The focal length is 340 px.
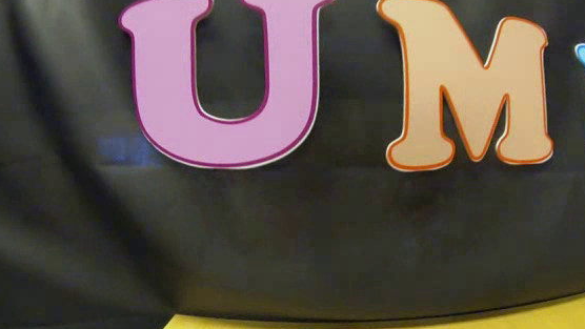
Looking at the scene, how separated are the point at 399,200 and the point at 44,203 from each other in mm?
555

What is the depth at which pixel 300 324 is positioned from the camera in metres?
0.56

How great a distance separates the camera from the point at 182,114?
436 mm

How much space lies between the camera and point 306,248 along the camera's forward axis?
1.621ft

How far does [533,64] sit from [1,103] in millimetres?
871

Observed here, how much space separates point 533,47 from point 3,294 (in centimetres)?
103.2

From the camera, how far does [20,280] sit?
0.40m

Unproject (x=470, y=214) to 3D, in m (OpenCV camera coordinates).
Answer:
(0.290, 0.085, 0.486)

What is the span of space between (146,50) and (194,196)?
0.25m

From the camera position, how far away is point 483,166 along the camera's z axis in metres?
0.46

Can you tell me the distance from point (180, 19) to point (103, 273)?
0.47 meters

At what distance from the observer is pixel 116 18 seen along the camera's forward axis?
420mm

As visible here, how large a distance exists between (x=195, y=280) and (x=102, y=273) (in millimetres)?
161

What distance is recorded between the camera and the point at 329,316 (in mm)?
530

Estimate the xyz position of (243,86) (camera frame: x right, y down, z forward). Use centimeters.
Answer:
(-6.3, -11.8, 43.1)

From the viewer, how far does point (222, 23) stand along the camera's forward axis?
1.389 ft

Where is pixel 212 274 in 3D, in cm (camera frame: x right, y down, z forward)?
(-13.1, 20.2, 50.8)

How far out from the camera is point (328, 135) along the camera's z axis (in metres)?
0.44
